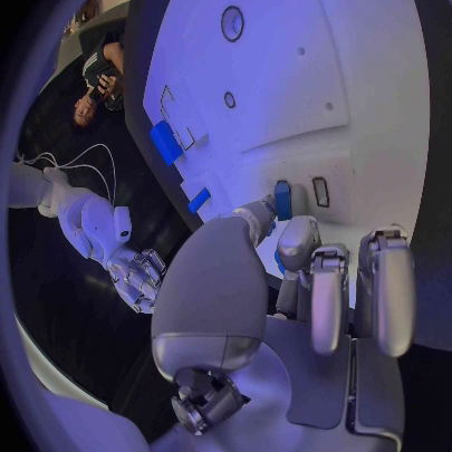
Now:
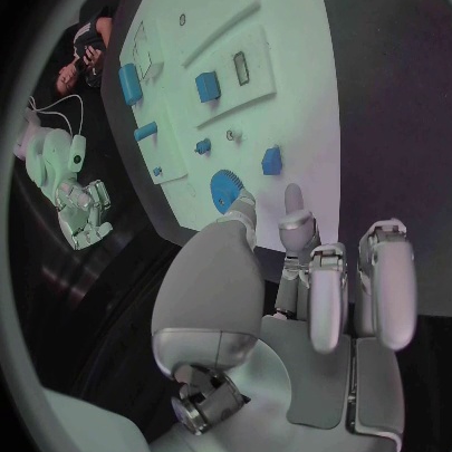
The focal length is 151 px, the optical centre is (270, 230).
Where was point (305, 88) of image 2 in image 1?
[383, 220]
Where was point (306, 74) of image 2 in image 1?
[387, 209]
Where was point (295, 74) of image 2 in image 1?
[376, 207]
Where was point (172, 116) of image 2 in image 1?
[226, 186]
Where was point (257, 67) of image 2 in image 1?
[339, 194]
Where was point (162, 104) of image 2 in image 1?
[212, 172]
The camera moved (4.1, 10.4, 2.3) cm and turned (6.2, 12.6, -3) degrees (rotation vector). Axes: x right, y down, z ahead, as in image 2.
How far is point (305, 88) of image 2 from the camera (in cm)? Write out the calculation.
Same point in image 1: (383, 220)
Lens distortion: too large to triangulate
Depth by eye ≈ 10.2 cm
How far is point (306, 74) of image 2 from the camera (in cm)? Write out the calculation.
Same point in image 1: (387, 209)
Lens distortion: too large to triangulate
Depth by eye ≈ 9.5 cm
